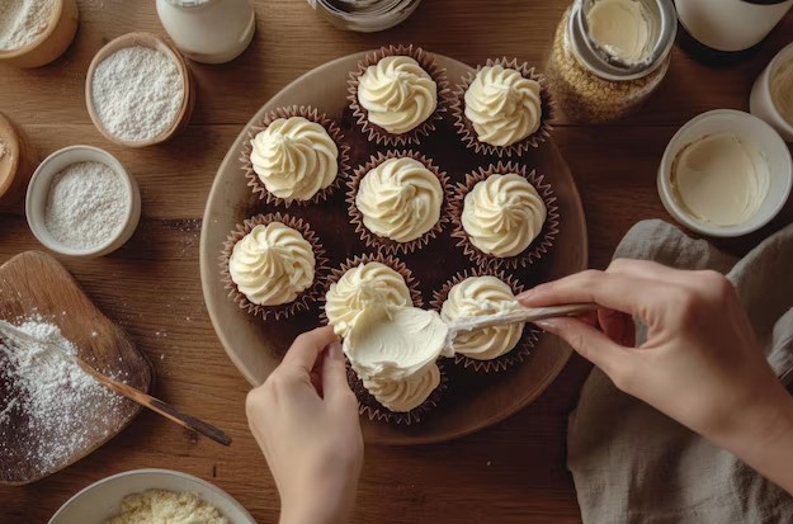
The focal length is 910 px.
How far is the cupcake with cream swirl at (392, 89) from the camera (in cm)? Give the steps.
Edge pixels: (347, 95), (449, 95)
True size ≈ 6.9 cm
Size in the image = 449 − 347 = 102 px
Distance from the camera = focal length × true size / size in the image = 910 × 6.9 / 102 = 61.6 cm
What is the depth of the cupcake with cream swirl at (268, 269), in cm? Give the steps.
Edge pixels: (220, 265), (329, 266)
True size ≈ 7.3 cm
Size in the image = √((329 − 220)² + (266 − 265)²) = 109 px
Distance from the camera = focal length × true size / size in the image = 910 × 7.3 / 109 = 60.9 cm
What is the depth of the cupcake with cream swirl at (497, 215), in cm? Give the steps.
Edge pixels: (450, 215), (559, 215)
True size ≈ 7.3 cm
Size in the image = 559 − 450 = 109 px
Distance from the camera = focal length × true size / size in the image = 910 × 7.3 / 109 = 60.9 cm
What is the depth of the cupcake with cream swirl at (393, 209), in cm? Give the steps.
Edge pixels: (346, 193), (453, 193)
True size ≈ 7.3 cm
Size in the image = 453 − 346 = 107 px
Distance from the camera = focal length × true size / size in the image = 910 × 7.3 / 107 = 62.1 cm
